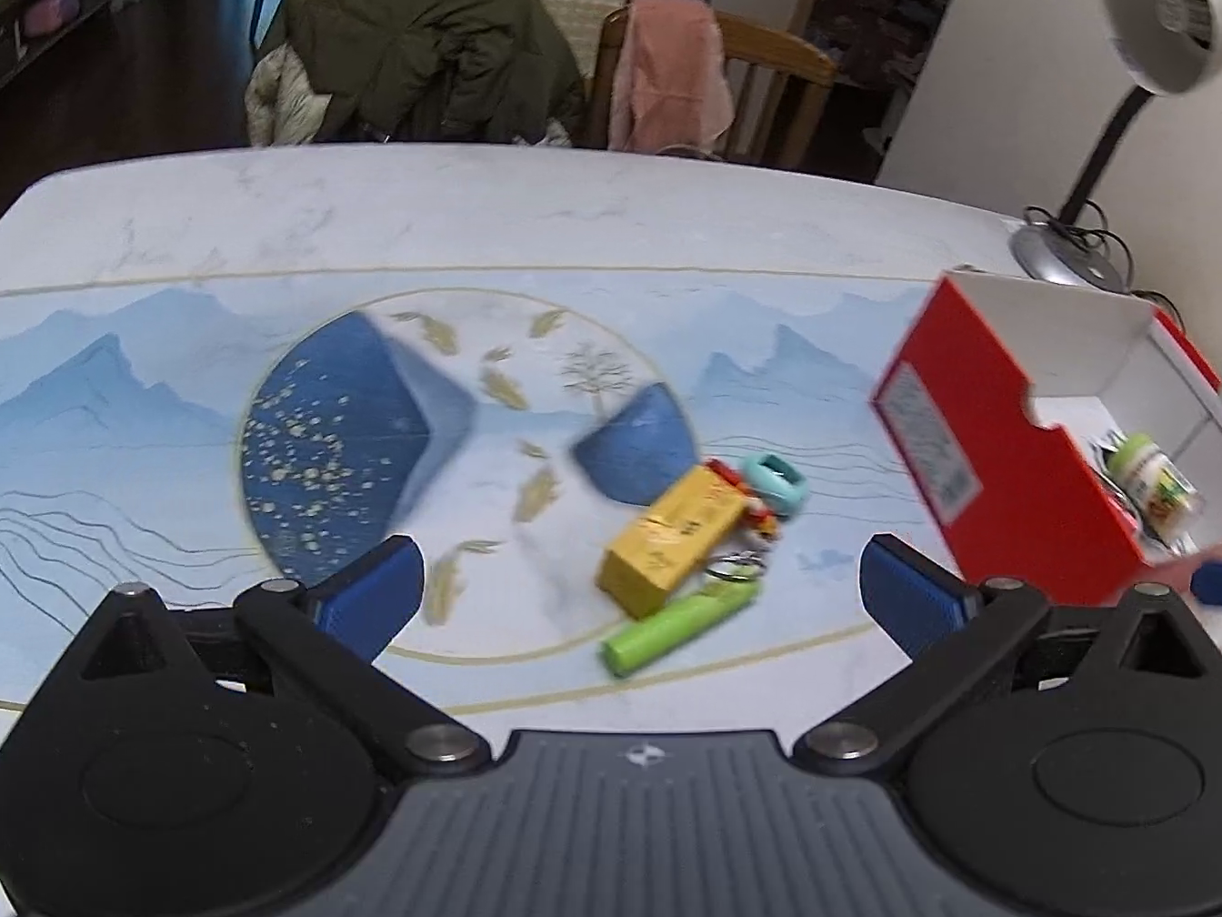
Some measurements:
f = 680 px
Prompt: If the photo is rotated 180 degrees, on which side of the lamp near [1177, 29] does the green tube appear, right or left?
Options: left | right
Response: right

Prompt: Scanning sideways across the image, starting from which edge, right or left, would the lamp turn up sooner?
Options: left | right
Response: right

Prompt: To drag a selection box from the center of the green tube to the center of the lamp in top-origin pixel coordinates, would the y displacement be positive or negative?
Options: positive | negative
Response: negative

